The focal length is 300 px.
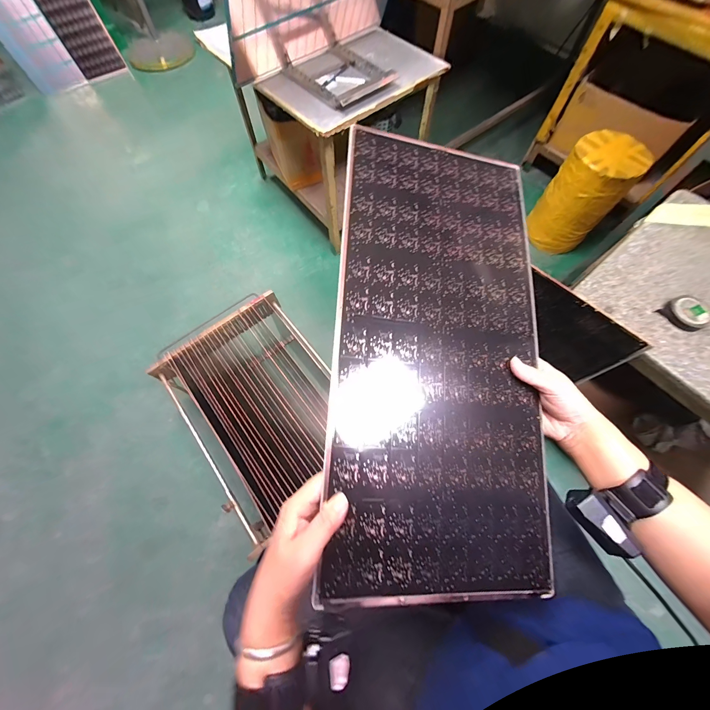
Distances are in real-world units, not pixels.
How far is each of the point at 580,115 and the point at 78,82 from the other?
97.70 inches

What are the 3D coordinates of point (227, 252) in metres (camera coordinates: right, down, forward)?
(-0.519, -0.415, 1.221)

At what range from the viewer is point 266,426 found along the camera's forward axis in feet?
2.358

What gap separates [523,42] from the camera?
1364 mm

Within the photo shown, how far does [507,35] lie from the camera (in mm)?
1365

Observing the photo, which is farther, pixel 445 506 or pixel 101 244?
pixel 101 244

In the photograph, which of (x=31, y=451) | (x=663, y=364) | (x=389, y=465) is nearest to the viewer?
(x=389, y=465)

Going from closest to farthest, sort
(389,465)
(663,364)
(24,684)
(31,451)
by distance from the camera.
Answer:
(389,465)
(663,364)
(24,684)
(31,451)

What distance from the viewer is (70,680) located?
769mm

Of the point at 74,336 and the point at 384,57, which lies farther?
the point at 74,336

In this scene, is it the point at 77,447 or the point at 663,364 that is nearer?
the point at 663,364

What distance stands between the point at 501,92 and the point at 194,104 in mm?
1623

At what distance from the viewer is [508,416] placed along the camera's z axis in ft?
1.105

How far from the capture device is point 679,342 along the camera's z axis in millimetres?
510

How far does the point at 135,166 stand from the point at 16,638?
178.6 centimetres

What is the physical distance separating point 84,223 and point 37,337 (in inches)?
21.50

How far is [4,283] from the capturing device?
115.4 centimetres

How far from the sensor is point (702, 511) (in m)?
0.302

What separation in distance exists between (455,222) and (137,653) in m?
1.251

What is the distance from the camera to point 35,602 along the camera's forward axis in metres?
0.797

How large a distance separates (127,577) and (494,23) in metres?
2.502

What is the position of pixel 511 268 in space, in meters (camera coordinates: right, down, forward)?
(0.198, -0.110, 0.381)

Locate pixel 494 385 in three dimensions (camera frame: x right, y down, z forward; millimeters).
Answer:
(159, 35, 341)
